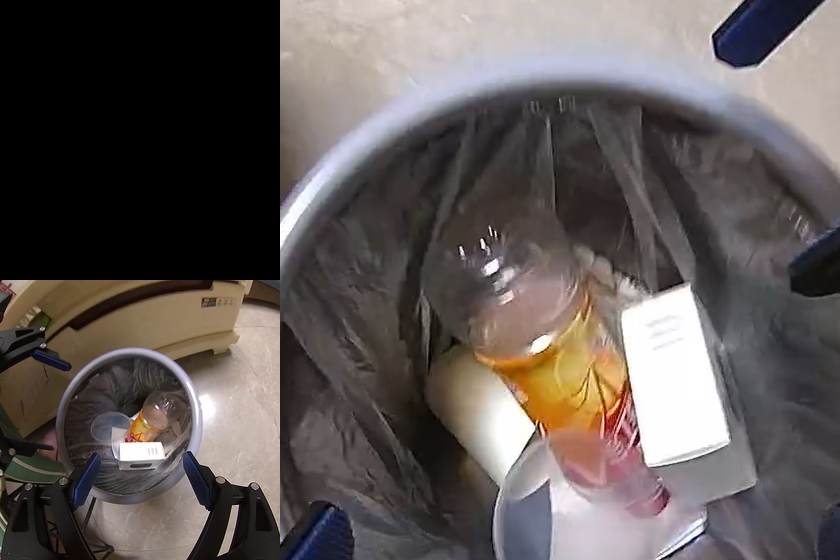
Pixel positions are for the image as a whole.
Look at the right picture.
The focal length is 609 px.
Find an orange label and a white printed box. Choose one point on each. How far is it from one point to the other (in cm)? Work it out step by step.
Orange label: pixel (543, 349), depth ≈ 26.5 cm
White printed box: pixel (677, 388), depth ≈ 28.4 cm
Gap across the image ≈ 6.4 cm
Depth gap = 28.4 − 26.5 = 1.9 cm
Straight-line distance = √(gap across the image² + depth gap²) = √(6.4² + 1.9²) = 6.7 cm
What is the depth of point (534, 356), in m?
0.26
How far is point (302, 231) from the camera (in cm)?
18.6
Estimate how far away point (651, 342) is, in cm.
29.5
